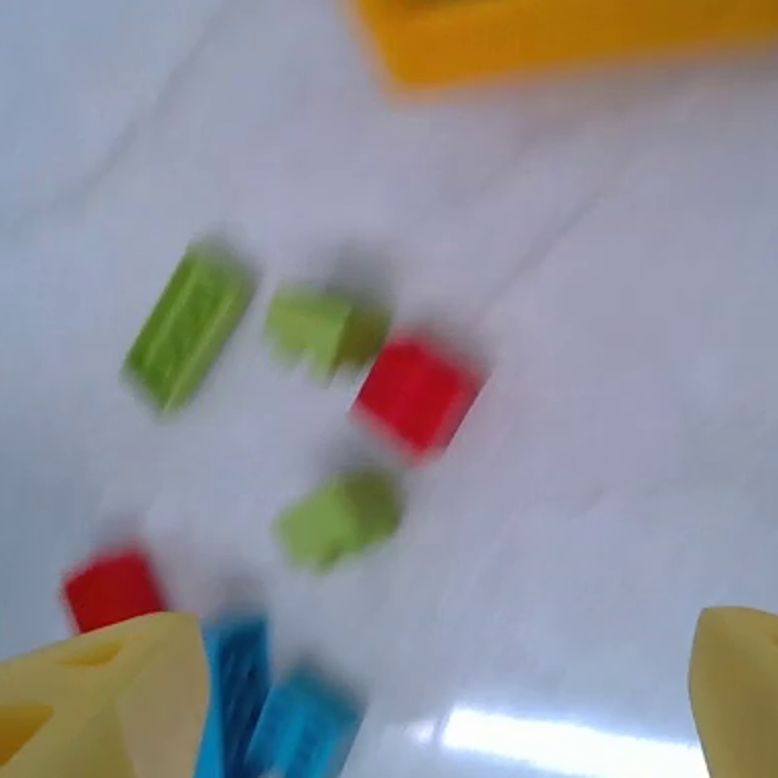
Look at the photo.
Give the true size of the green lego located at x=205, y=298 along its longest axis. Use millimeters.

66 mm

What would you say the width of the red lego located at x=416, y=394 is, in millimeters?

34 mm

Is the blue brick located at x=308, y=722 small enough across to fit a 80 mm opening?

Yes

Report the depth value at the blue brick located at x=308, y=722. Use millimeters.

287 mm

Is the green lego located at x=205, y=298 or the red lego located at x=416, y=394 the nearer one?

The red lego

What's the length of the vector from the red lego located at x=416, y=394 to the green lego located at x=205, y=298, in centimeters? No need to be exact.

11 cm

